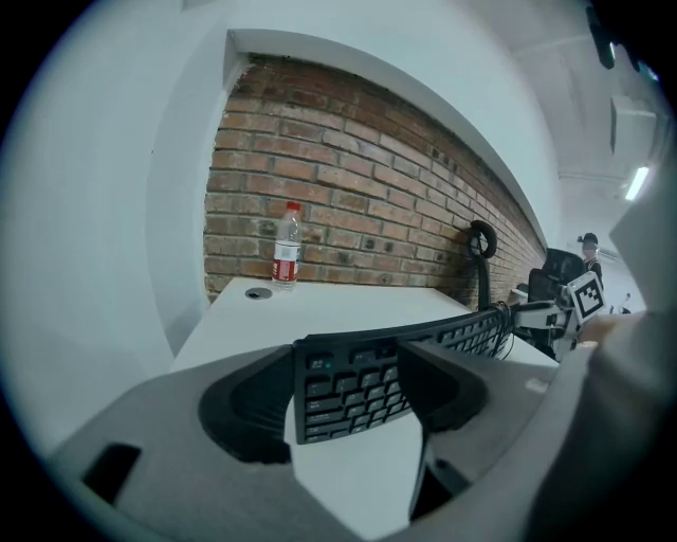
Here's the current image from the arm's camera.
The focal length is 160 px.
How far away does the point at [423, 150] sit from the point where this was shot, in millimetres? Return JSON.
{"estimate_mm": 481}

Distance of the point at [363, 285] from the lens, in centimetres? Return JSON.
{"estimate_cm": 56.4}

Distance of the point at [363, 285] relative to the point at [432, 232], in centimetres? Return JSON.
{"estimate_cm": 35.8}

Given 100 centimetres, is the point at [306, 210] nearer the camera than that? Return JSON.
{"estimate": true}

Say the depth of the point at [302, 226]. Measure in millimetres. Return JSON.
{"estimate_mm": 441}

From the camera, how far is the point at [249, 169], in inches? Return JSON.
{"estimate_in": 13.9}

